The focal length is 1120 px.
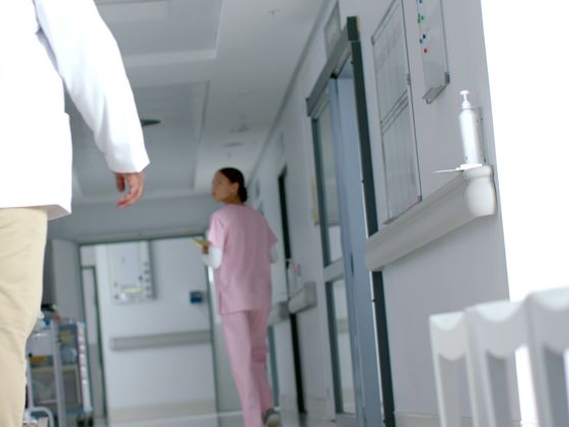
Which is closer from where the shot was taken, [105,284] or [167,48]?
[167,48]

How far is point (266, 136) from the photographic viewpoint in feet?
36.0

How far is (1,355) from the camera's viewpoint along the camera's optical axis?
1981 millimetres

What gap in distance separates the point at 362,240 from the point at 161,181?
22.0 feet

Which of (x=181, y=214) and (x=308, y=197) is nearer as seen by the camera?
(x=308, y=197)

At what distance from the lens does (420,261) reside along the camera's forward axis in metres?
4.84

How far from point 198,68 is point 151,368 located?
28.4 ft

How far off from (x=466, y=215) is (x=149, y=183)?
9.47 metres

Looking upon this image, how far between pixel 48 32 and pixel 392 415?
12.0 ft

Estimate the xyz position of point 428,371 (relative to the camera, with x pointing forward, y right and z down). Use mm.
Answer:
(4796, 606, 668)

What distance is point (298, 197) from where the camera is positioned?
9.27 meters

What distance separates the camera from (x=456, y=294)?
4.28m

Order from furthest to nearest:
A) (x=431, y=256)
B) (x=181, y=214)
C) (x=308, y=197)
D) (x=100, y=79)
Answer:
(x=181, y=214) > (x=308, y=197) > (x=431, y=256) > (x=100, y=79)

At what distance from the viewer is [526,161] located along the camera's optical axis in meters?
3.67

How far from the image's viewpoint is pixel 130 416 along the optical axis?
50.0 ft

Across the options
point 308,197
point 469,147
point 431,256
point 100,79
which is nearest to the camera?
point 100,79

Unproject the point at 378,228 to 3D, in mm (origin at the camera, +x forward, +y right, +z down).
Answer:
(5664, 469, 76)

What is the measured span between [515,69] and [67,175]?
1937 millimetres

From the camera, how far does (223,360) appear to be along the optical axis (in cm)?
1415

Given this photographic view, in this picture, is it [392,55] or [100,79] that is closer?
[100,79]

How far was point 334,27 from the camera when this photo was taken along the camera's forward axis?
658cm

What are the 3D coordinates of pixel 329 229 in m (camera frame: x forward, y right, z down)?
(7.67, 0.30, 0.11)

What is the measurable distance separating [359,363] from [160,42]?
2.61 metres
